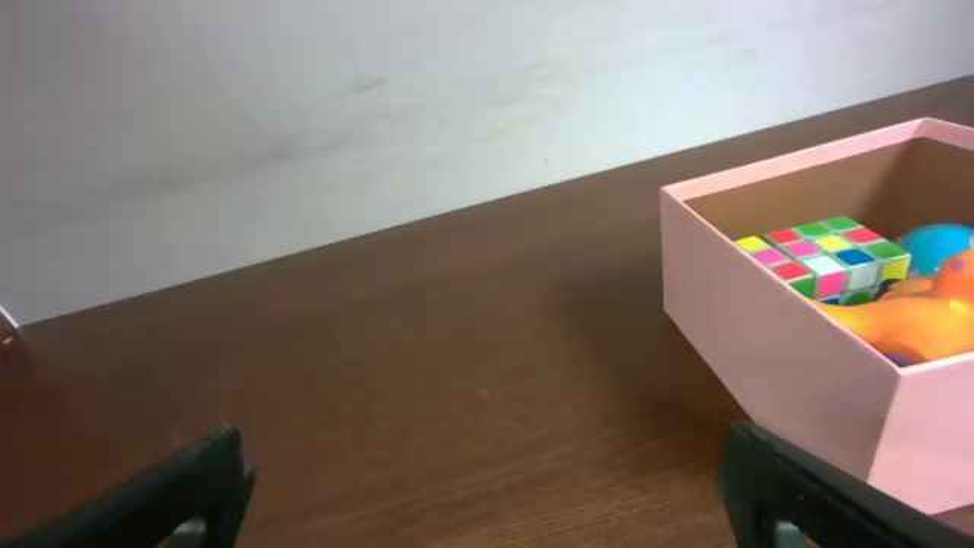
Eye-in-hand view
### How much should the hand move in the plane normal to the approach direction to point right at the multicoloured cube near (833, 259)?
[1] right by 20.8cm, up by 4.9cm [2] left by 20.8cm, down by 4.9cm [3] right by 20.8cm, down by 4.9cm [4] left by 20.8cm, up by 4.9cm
3

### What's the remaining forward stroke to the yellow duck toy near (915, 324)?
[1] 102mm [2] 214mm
1

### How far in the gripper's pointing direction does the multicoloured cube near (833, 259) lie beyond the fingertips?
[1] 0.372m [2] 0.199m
2

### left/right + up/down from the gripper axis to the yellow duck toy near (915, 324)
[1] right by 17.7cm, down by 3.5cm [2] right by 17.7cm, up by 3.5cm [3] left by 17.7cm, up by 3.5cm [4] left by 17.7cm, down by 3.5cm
1

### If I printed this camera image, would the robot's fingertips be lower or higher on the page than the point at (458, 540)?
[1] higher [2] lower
1

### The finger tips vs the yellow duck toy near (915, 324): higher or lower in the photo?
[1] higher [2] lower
2

